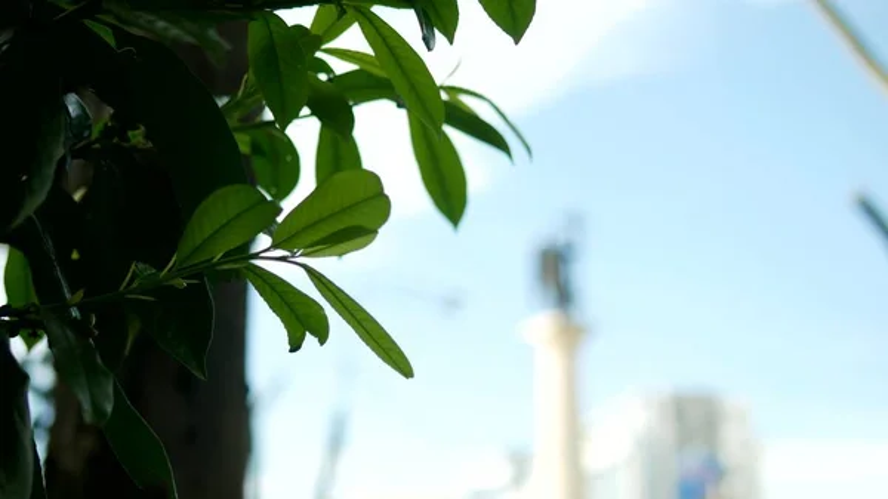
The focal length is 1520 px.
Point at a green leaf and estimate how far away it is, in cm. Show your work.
Pixel: (156, 107)
Edges: (77, 24), (233, 182)
Apparent size = sqrt((233 - 77)^2 + (182 - 24)^2) = 222 px
Real size ≈ 10.5 cm
Depth = focal length * real size / apparent size = 1520 * 10.5 / 222 = 71.9 cm
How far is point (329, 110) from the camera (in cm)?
81.8
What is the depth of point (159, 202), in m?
0.774
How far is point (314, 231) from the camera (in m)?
0.692
